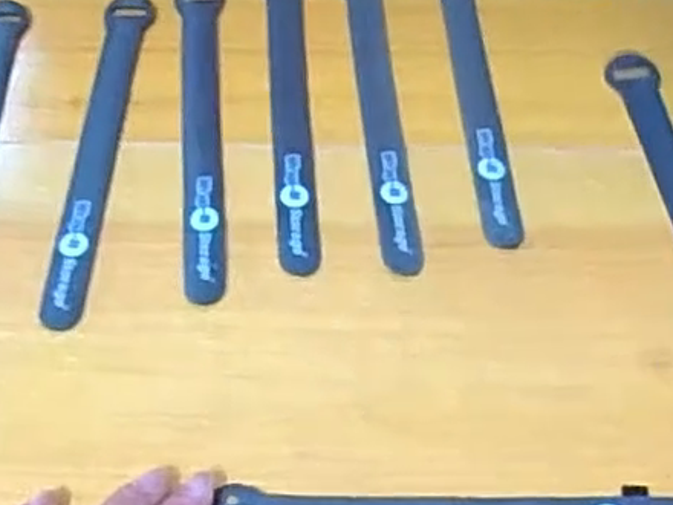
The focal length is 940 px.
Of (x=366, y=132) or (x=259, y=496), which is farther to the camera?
(x=366, y=132)

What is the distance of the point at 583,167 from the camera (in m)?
0.461

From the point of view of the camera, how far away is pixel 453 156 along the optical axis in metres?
0.461

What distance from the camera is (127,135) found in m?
0.466

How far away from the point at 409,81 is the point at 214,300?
158mm

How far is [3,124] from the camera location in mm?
467

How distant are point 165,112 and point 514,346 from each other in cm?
20.8

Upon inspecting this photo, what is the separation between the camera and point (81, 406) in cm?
39.6

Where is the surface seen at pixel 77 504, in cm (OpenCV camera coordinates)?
(-10.2, 9.8, 37.0)

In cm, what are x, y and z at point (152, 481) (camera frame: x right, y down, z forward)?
(-7.2, 8.9, 36.7)

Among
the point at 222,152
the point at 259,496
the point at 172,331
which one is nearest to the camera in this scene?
the point at 259,496

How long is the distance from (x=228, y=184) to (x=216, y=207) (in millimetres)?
14

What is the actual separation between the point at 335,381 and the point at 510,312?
8.5 cm

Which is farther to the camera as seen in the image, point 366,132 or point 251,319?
point 366,132

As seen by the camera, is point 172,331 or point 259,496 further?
point 172,331

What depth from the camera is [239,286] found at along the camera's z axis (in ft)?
1.388

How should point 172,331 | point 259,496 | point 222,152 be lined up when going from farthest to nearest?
point 222,152, point 172,331, point 259,496

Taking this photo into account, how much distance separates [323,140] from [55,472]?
19.9 cm

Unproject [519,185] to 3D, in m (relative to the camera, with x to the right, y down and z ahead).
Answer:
(0.089, -0.032, 0.456)

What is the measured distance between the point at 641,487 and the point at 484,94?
0.206 metres

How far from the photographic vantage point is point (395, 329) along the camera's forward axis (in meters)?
0.419

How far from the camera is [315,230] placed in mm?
437

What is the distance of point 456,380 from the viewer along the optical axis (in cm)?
40.7
